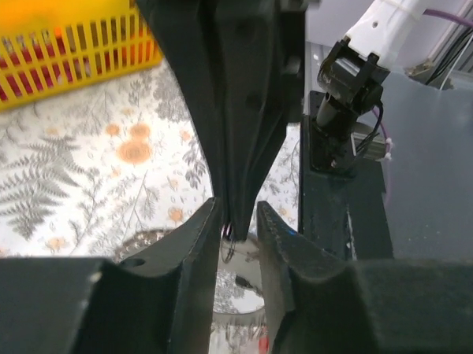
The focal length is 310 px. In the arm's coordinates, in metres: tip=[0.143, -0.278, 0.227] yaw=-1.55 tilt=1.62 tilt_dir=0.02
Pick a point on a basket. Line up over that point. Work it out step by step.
Basket: at (70, 33)
Where the gripper would land: (232, 229)
Error right in the picture ~ -0.221 m
Error up in the picture ~ 0.330 m
Picture right, in the arm's axes = (cos(yaw), sin(yaw)) = (cos(-1.55), sin(-1.55)) = (0.021, -1.000)
Picture up, in the arm's axes = (-sin(yaw), cos(yaw)) = (1.000, 0.021)
Move = error right * picture right + error up * picture up = -0.221 * (0.021, -1.000) + 0.330 * (1.000, 0.021) = (0.325, 0.228) m
New position = tip + move = (0.143, -0.278) + (0.325, 0.228) = (0.468, -0.050) m
Distance to move = sqrt(0.325**2 + 0.228**2) = 0.397 m
Lined up before the move (within 0.02 m)? 0.397 >= 0.02, so no
